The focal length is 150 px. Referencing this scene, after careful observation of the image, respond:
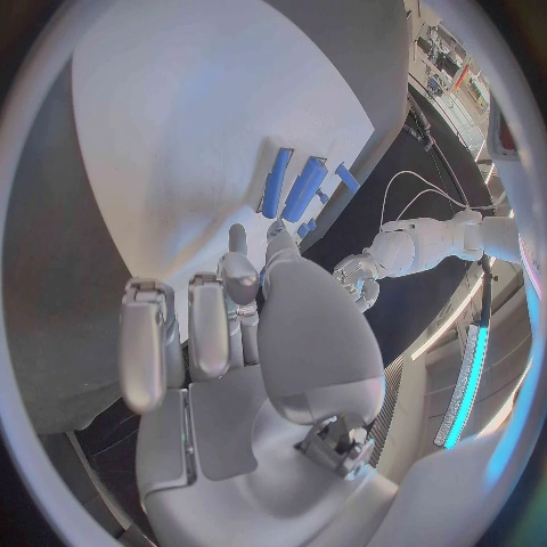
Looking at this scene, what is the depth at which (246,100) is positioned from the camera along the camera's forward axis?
66mm

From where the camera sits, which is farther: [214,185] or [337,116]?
[337,116]

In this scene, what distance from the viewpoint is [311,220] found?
0.317 metres

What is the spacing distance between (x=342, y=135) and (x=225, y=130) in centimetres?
16.8

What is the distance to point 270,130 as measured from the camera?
0.308 ft

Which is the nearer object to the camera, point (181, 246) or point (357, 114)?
point (181, 246)

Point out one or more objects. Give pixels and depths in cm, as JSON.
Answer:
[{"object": "blocks", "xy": [304, 189], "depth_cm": 13.9}]

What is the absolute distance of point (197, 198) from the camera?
9.6 centimetres

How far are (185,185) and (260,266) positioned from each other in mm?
245

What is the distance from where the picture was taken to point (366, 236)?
0.686 meters

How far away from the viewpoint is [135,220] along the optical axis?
0.068 metres

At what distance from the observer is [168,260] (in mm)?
113

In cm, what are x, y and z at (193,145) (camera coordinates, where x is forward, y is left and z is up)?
(6.7, 4.0, 5.5)

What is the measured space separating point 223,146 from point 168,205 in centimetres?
4.6

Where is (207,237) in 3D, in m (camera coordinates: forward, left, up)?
(0.135, 0.055, 0.026)

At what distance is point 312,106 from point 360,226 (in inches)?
29.08

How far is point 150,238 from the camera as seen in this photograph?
8.6 cm
